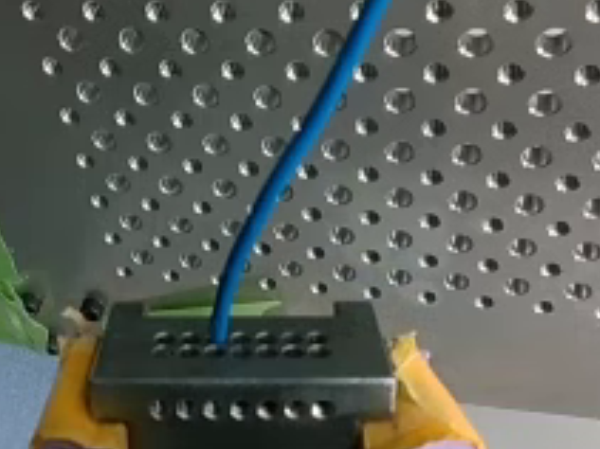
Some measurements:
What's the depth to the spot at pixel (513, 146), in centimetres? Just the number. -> 26.5
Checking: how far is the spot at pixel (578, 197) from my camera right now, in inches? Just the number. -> 10.9
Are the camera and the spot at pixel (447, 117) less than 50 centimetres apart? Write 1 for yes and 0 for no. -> 1
